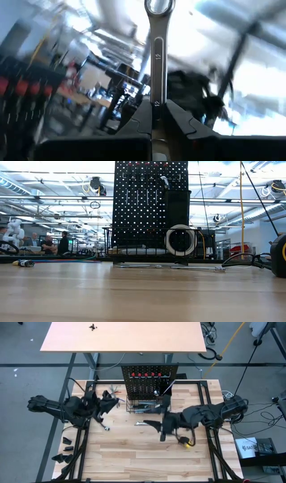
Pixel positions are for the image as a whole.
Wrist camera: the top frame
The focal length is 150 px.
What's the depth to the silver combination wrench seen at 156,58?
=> 0.1 metres
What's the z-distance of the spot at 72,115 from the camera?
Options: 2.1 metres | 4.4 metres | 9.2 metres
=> 2.1 metres
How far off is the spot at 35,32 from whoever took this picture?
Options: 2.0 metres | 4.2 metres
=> 4.2 metres
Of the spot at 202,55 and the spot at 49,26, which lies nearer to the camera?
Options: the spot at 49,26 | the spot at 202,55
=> the spot at 202,55
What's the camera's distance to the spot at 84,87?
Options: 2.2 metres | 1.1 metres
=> 2.2 metres
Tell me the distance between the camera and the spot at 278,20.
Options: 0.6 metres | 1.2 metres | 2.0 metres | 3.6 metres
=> 2.0 metres
